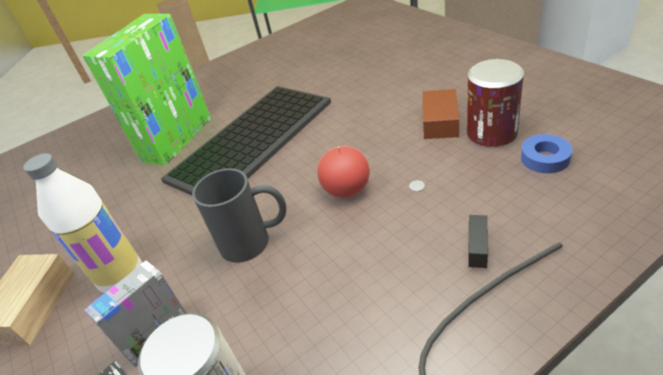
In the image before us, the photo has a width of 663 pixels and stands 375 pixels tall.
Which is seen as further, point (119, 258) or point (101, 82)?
point (101, 82)

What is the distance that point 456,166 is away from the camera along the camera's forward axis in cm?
70.2

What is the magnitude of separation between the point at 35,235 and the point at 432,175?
61.3 centimetres

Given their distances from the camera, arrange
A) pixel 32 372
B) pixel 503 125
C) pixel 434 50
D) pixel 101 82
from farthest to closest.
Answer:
pixel 434 50 > pixel 101 82 > pixel 503 125 > pixel 32 372

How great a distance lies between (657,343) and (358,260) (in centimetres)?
100.6

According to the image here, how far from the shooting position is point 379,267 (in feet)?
1.933

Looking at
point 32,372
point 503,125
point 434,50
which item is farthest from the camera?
point 434,50

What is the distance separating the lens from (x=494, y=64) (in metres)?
0.684

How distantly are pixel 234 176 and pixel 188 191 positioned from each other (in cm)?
16.2

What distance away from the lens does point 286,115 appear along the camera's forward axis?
2.800 feet

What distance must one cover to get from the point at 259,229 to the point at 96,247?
0.195 meters

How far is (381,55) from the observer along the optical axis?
99.7cm

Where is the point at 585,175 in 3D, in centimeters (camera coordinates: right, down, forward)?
(34.0, -1.6, 64.6)

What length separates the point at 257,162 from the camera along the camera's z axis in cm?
77.0

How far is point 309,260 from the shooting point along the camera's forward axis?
24.27 inches

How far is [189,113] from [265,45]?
34.6cm

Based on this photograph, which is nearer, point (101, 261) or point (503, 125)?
point (101, 261)

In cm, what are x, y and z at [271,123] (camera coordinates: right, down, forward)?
(-10.4, -11.2, 84.3)

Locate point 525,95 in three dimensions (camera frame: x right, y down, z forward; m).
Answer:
(0.323, -0.153, 0.805)

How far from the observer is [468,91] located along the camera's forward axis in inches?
27.15

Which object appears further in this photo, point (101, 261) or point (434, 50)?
point (434, 50)

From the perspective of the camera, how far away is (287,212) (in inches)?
27.16

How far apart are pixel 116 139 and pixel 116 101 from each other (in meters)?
0.187
